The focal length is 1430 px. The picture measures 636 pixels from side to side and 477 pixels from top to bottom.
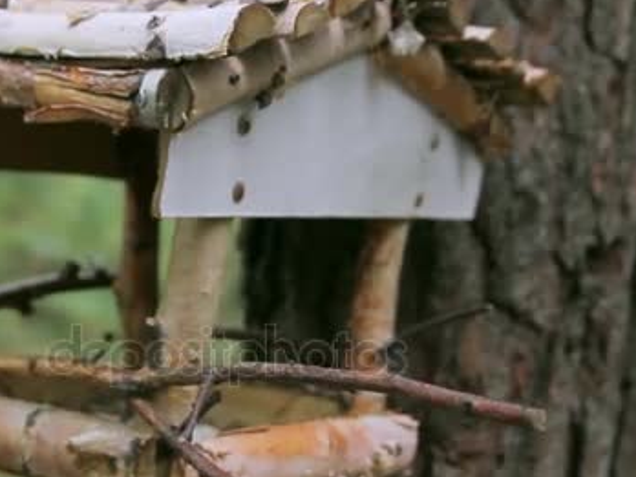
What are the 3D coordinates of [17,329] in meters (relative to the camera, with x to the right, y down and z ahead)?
(-1.30, 0.40, 6.14)

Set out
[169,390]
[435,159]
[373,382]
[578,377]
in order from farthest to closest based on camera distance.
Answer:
[578,377] > [435,159] > [169,390] > [373,382]

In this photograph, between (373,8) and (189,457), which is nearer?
(189,457)

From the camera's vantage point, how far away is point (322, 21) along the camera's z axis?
1.48 meters

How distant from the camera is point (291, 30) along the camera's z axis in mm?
1423

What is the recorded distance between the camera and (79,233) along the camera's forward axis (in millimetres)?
7265

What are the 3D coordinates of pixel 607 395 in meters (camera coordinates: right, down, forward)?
(0.44, 0.24, 2.21)

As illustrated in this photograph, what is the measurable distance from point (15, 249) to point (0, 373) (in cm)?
518

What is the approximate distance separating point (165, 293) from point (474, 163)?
564mm

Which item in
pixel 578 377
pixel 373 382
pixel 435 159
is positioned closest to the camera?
pixel 373 382

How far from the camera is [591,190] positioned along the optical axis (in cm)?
213

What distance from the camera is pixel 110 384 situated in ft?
4.85

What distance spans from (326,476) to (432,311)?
0.49m

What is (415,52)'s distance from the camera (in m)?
1.65

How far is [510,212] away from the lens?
2.07 meters

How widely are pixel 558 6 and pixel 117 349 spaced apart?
0.81m

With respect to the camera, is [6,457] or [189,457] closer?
[189,457]

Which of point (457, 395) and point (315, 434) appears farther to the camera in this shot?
point (315, 434)

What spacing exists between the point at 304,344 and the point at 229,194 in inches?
24.8

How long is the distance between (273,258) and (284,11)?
767 millimetres

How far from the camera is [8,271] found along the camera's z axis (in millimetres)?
6605

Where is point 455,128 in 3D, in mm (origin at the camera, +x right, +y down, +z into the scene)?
(175, -139, 1837)

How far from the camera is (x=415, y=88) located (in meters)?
1.73
